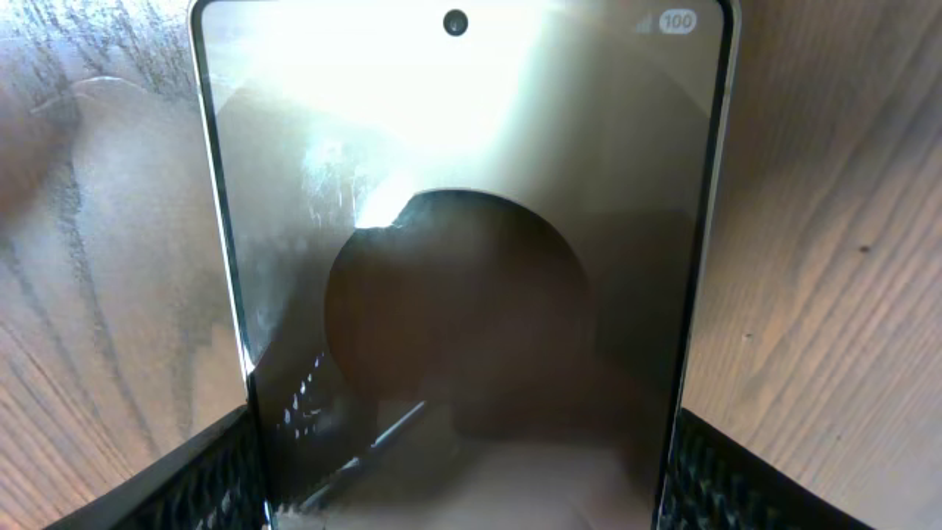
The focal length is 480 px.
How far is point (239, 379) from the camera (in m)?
0.183
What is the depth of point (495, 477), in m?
0.089
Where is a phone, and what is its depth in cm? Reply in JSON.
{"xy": [465, 145], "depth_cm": 7.4}
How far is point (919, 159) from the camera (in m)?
0.174
